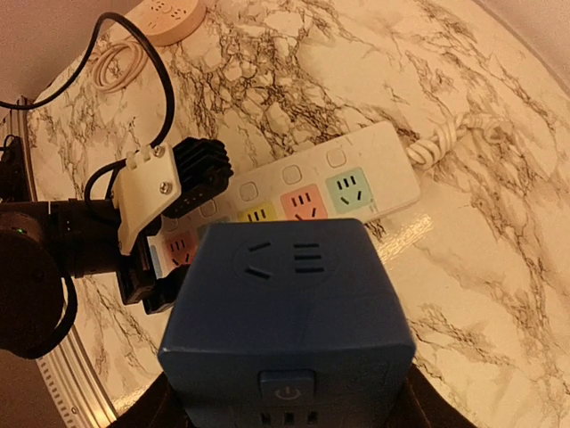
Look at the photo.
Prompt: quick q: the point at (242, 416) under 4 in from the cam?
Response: Yep

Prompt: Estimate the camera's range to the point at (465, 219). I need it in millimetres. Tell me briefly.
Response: The point at (465, 219) has a depth from the camera of 259 mm.

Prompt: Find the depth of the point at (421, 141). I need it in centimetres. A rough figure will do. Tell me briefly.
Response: The distance between the lens and the point at (421, 141) is 28 cm.

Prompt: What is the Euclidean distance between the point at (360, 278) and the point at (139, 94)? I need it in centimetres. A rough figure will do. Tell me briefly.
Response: Measured point to point, the point at (360, 278) and the point at (139, 94) are 41 cm apart.

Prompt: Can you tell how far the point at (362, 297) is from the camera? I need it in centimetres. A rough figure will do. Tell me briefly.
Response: The point at (362, 297) sits 7 cm from the camera.

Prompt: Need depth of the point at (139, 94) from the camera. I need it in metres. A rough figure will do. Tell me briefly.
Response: From the viewpoint of this photo, the point at (139, 94) is 0.37 m away.

